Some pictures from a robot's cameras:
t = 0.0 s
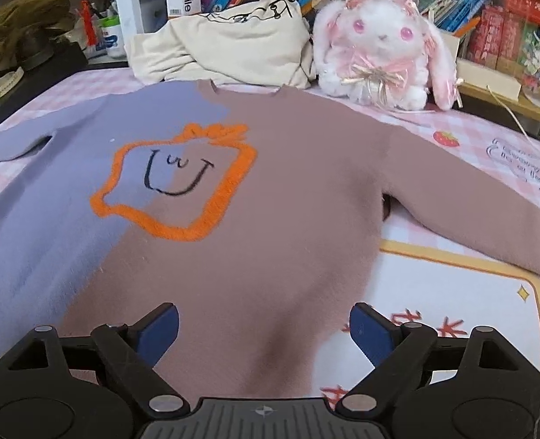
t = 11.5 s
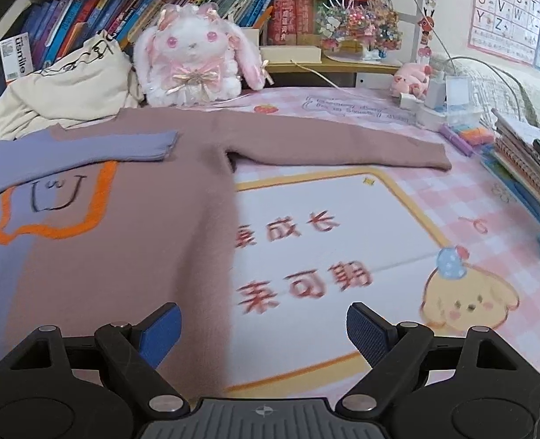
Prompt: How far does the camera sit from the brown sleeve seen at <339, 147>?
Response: 15.2 inches

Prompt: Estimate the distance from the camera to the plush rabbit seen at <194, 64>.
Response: 18.3 inches

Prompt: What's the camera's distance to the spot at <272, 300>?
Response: 8.6 inches

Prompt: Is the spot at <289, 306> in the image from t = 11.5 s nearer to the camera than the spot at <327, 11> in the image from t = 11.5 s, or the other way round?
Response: the spot at <289, 306> in the image from t = 11.5 s

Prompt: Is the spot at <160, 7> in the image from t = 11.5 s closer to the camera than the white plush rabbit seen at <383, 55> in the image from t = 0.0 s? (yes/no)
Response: no

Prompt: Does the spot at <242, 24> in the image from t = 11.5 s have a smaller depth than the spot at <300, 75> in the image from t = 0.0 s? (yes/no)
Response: no

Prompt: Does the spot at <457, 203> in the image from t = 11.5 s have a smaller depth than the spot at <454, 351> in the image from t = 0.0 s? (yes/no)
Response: no

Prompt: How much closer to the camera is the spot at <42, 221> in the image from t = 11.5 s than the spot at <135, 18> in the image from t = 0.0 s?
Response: 9.6 inches

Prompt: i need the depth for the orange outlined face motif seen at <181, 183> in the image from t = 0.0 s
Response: 11.5 inches

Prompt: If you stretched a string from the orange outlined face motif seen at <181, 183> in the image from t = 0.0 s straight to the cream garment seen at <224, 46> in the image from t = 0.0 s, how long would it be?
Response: 12.1 inches

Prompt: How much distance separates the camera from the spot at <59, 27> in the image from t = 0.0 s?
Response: 22.9 inches

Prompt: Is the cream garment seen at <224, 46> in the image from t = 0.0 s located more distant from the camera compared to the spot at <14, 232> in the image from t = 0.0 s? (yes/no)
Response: yes

